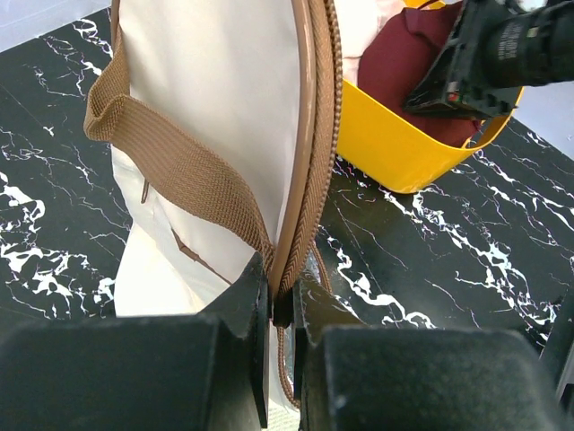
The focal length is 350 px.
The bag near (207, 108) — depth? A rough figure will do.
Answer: 13 centimetres
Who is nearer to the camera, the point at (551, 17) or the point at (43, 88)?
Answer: the point at (551, 17)
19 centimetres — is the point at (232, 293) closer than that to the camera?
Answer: yes
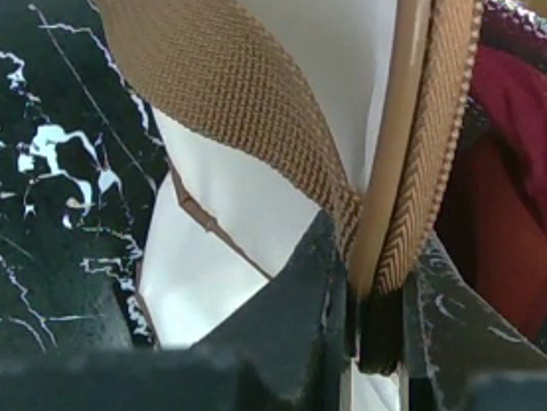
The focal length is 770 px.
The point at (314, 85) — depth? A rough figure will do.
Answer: 13 centimetres
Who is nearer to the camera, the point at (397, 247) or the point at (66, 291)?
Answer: the point at (397, 247)
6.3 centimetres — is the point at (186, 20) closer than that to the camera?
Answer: no
